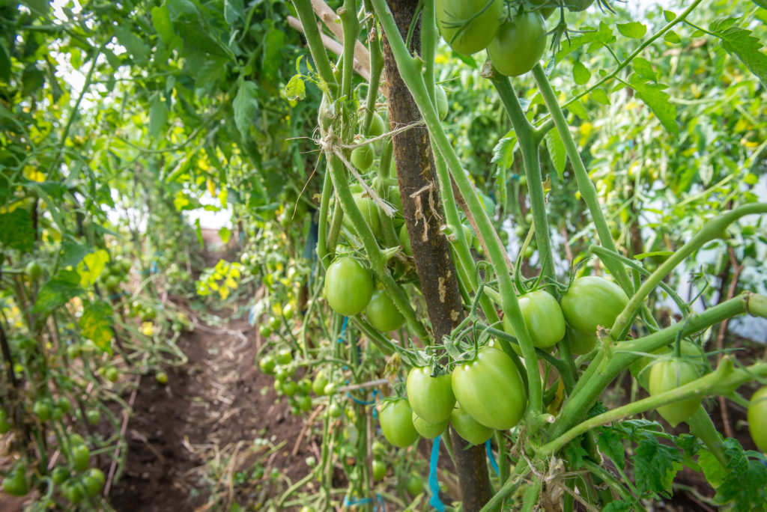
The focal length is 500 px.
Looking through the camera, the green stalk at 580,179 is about 17.0 inches away.
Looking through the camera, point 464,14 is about 13.0 inches away.
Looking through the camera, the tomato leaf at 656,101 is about 18.9 inches away.
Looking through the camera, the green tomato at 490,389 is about 15.1 inches away.
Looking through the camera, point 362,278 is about 18.9 inches away.
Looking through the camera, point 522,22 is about 13.6 inches away.
